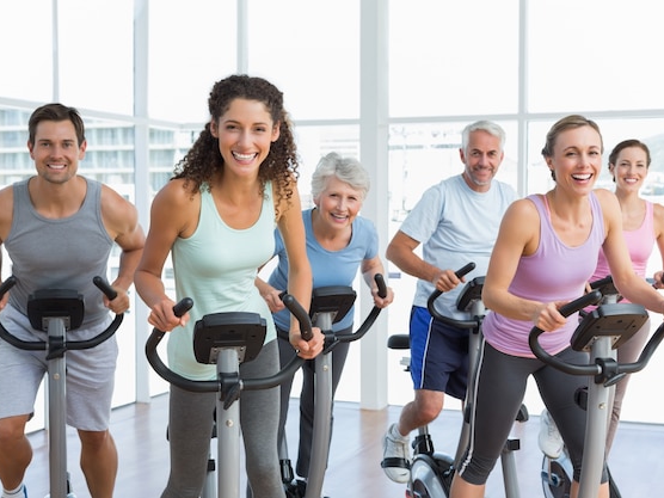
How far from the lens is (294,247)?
305 cm

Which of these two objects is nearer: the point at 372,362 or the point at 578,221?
the point at 578,221

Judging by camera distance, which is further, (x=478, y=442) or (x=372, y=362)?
(x=372, y=362)

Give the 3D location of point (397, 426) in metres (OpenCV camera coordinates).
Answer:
(0.29, 0.80, 4.41)

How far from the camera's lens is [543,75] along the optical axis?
6.36 metres

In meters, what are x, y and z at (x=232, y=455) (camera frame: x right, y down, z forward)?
(-0.25, 0.52, 2.48)

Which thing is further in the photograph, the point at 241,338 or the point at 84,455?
the point at 84,455

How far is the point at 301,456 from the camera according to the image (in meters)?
4.00

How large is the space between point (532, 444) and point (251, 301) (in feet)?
10.6

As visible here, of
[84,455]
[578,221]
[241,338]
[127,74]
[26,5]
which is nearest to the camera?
[241,338]

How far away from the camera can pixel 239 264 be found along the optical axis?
282 centimetres

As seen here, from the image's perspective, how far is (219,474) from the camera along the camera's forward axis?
2.53 m

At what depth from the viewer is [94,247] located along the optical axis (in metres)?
3.53

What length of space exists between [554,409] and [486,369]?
25 cm

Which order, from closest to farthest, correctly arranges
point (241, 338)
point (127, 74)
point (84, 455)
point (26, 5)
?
1. point (241, 338)
2. point (84, 455)
3. point (26, 5)
4. point (127, 74)

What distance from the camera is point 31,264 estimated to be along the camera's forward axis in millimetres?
3469

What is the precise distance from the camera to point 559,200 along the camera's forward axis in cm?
310

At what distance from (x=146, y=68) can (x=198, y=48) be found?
0.49 metres

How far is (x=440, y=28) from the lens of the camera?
6574 millimetres

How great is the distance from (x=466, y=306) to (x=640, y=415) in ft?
9.46

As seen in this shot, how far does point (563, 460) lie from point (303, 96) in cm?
361

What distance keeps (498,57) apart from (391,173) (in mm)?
1059

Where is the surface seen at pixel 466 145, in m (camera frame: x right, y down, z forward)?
(0.57, -0.44, 4.18)
